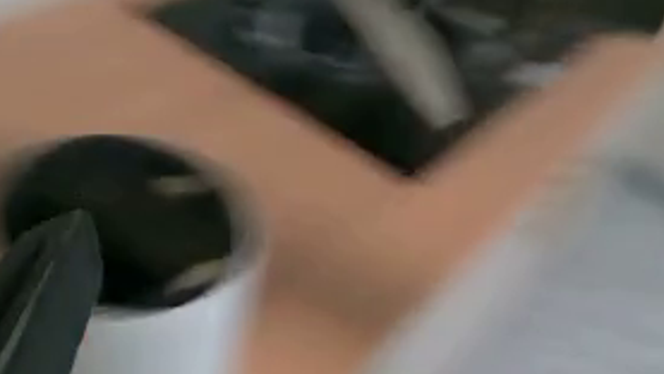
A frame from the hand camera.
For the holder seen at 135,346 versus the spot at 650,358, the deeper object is the spot at 650,358.
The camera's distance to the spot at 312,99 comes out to eighty-nine centimetres.
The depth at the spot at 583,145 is ninety-nine centimetres.
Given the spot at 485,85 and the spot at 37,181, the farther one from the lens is the spot at 485,85.
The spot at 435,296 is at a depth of seventy centimetres.
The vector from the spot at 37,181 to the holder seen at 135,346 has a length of ten centimetres.
